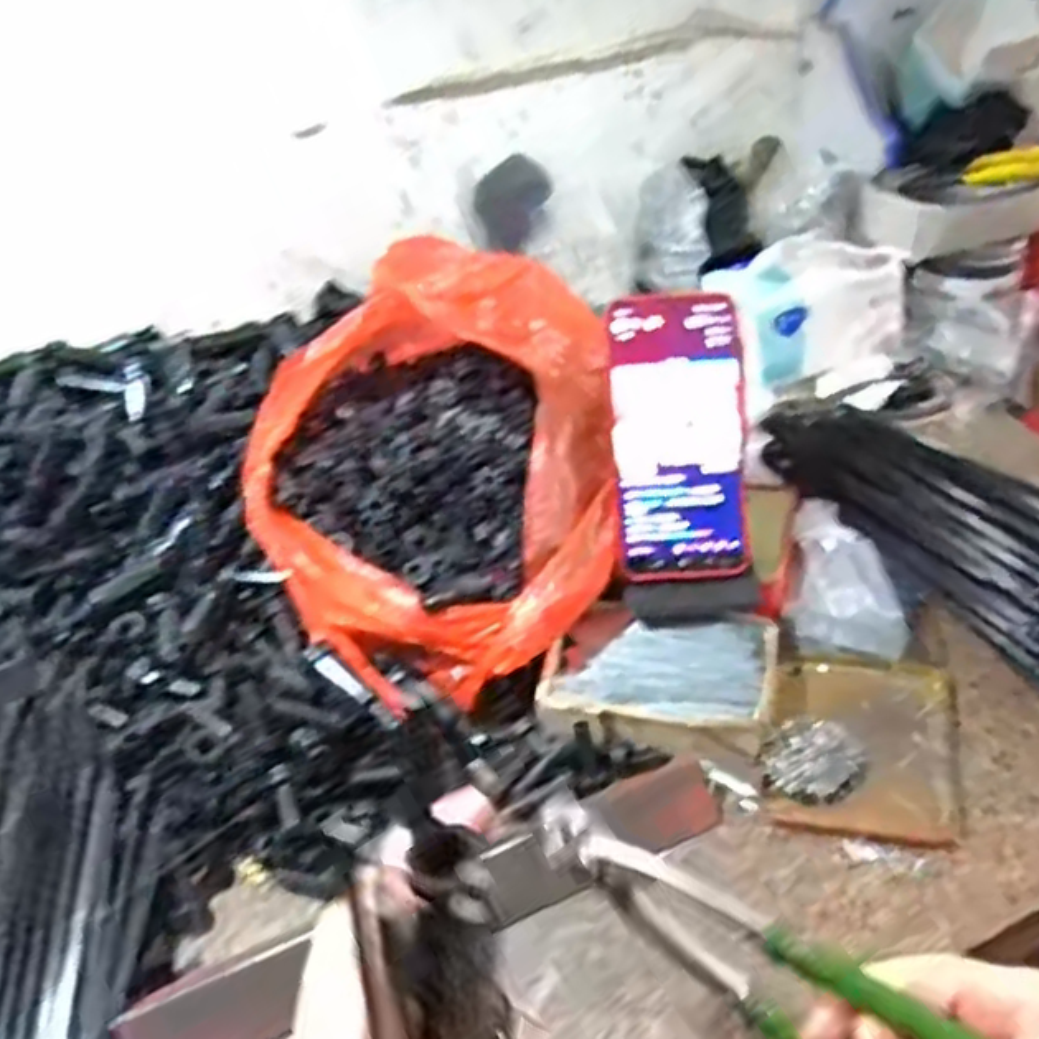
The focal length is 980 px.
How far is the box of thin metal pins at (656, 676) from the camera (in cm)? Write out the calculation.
Edges: (543, 665), (776, 689)
Real size across the line of sight ≈ 13.5 cm
Size in pixels = √((776 − 543)² + (689 − 665)²) = 234 px
Distance = focal length × real size / size in pixels = 980 × 13.5 / 234 = 56.5 cm
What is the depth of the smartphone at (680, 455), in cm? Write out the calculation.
Edges: (671, 293), (686, 581)
Real size across the line of sight ≈ 16.8 cm
Size in pixels = √((686 − 671)² + (581 − 293)²) = 288 px
Distance = focal length × real size / size in pixels = 980 × 16.8 / 288 = 57.2 cm
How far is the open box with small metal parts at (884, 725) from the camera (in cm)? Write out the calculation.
Edges: (763, 805), (962, 805)
Real size across the line of sight ≈ 11.2 cm
Size in pixels = 962 − 763 = 199 px
Distance = focal length × real size / size in pixels = 980 × 11.2 / 199 = 55.2 cm
